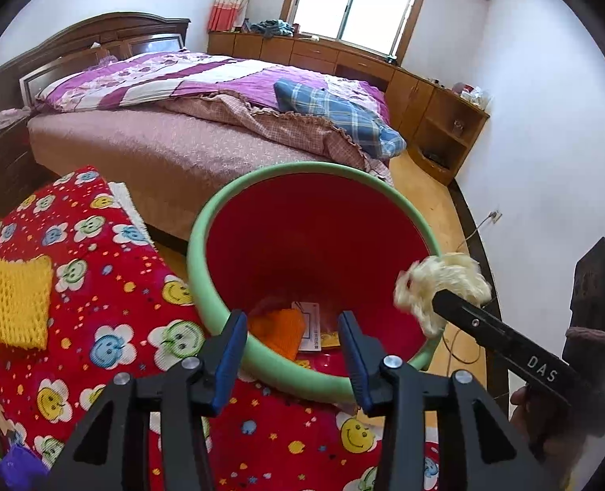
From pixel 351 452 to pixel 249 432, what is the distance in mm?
64

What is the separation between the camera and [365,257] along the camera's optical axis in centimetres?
32.8

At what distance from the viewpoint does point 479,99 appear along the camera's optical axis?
1388 mm

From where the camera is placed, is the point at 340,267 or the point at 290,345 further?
the point at 340,267

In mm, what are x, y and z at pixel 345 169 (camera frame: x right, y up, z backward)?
(51, 91, -278)

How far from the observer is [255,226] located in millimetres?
275

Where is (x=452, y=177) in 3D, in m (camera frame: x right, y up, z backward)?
(1.338, 0.617, -1.824)

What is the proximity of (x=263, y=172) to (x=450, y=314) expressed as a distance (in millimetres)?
217

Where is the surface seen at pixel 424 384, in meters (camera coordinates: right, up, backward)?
(0.043, -0.048, -0.068)

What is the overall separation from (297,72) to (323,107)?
124.2 centimetres

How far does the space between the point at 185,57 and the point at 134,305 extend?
7.592 feet

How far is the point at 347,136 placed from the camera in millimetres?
490

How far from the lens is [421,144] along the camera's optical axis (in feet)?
6.82

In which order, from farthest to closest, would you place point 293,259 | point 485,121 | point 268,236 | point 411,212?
point 485,121, point 293,259, point 268,236, point 411,212

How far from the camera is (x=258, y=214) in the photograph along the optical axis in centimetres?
26.8

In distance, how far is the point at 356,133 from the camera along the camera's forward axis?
1.619ft

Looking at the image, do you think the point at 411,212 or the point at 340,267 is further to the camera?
the point at 340,267

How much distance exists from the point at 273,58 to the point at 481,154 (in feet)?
7.80

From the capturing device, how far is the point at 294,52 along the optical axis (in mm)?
2123

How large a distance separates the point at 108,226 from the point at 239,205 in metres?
0.14

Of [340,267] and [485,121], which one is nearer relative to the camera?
[340,267]

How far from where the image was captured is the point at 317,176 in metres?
0.28

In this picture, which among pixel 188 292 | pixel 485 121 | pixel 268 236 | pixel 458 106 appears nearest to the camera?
pixel 188 292
